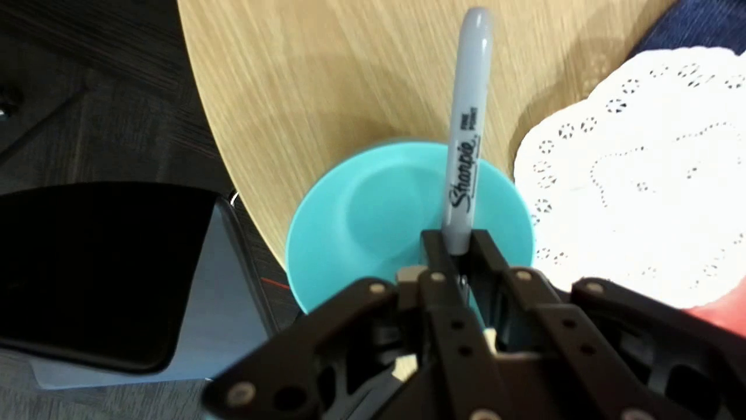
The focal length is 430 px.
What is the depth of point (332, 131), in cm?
31.3
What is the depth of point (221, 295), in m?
0.653
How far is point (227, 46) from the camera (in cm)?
28.3
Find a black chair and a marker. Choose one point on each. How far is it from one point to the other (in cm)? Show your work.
Black chair: at (105, 262), depth: about 43.2 cm
Marker: at (466, 133), depth: about 14.1 cm
Gap in the image plane: about 31.3 cm
Depth gap = 43.2 - 14.1 = 29.1 cm
Total distance = sqrt(gap in the image plane^2 + depth gap^2) = sqrt(31.3^2 + 29.1^2) = 42.7 cm
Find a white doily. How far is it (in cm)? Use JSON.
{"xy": [640, 175], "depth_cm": 33.1}
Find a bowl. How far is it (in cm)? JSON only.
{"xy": [373, 222], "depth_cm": 34.3}
